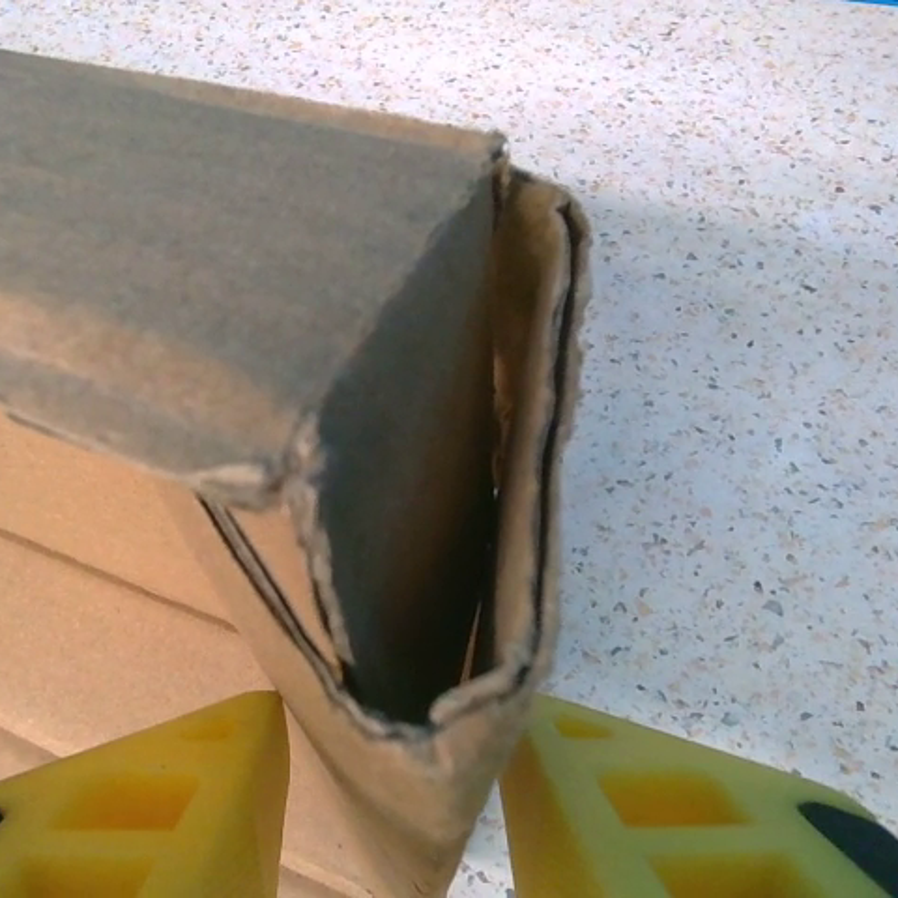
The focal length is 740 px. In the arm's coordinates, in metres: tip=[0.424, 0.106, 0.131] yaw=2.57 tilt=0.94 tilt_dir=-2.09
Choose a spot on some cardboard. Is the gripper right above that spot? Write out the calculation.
Cardboard: at (287, 318)
Going straight down, the gripper lands at: (425, 785)
Error right in the image ≈ -0.006 m
Error up in the image ≈ 0.029 m
Image right, in the arm's axes = (cos(yaw), sin(yaw)) = (cos(2.57), sin(2.57)) = (-0.841, 0.541)
Image up, in the arm's axes = (-sin(yaw), cos(yaw)) = (-0.541, -0.841)
Move = error right · image right + error up · image up = -0.006 · (-0.841, 0.541) + 0.029 · (-0.541, -0.841) = (-0.011, -0.028) m
Target = tip + move = (0.424, 0.106) + (-0.011, -0.028) = (0.413, 0.078) m
Length of the move = √((-0.011)² + (-0.028)²) = 0.030 m
Lined up (within 0.02 m)? 0.030 ≥ 0.02, so no
